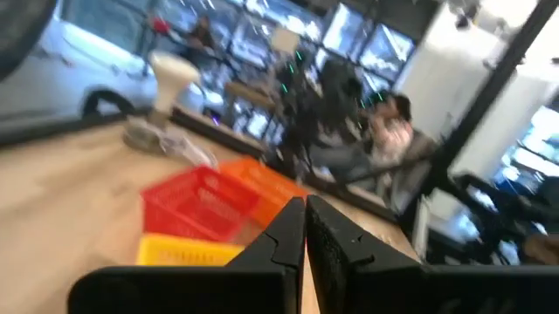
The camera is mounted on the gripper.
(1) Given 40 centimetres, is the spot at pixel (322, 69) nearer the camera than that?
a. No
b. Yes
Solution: a.
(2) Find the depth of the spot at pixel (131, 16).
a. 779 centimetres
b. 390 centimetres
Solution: b.
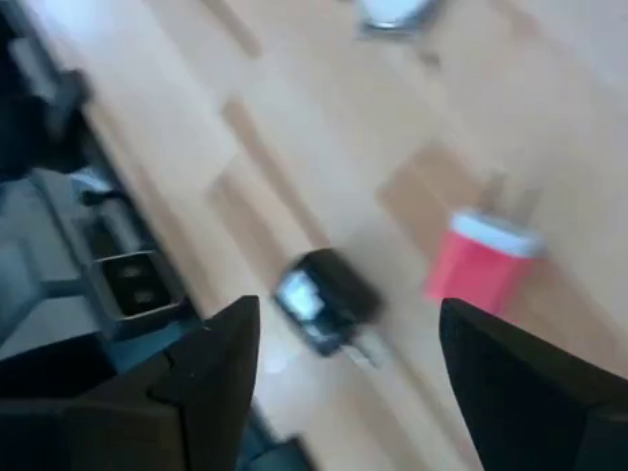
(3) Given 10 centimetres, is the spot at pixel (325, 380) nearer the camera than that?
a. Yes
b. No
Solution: b.
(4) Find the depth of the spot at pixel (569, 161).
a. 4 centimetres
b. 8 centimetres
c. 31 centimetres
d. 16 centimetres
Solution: d.
